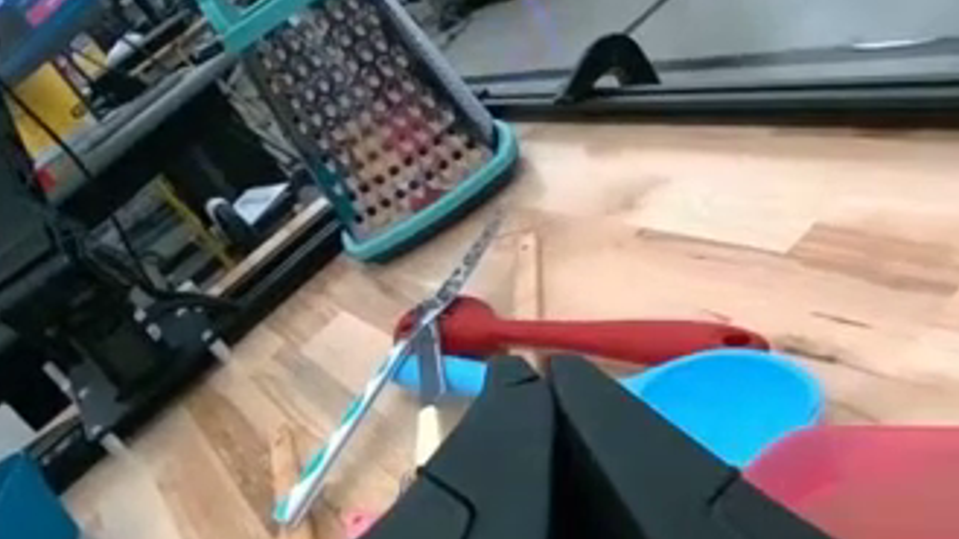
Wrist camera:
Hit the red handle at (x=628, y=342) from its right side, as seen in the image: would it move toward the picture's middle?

Yes

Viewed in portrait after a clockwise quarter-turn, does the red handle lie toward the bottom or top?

Bottom

